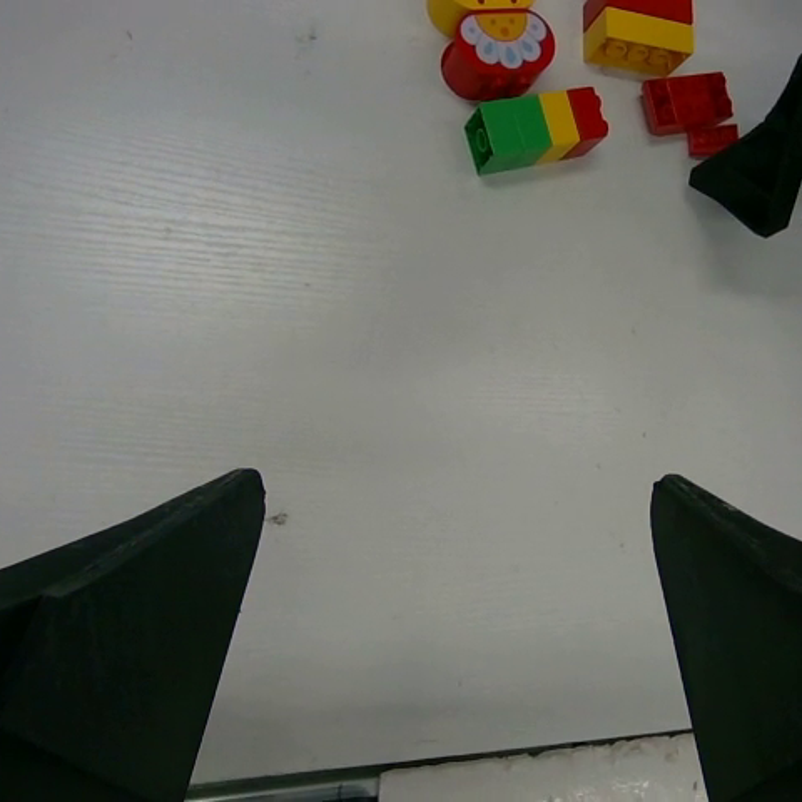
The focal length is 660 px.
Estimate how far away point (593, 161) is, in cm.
42.4
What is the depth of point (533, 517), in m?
0.399
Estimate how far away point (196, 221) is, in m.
0.346
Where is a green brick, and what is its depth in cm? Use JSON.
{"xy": [507, 132], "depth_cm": 37.2}
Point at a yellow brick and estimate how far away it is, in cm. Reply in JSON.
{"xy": [555, 101], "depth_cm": 38.3}
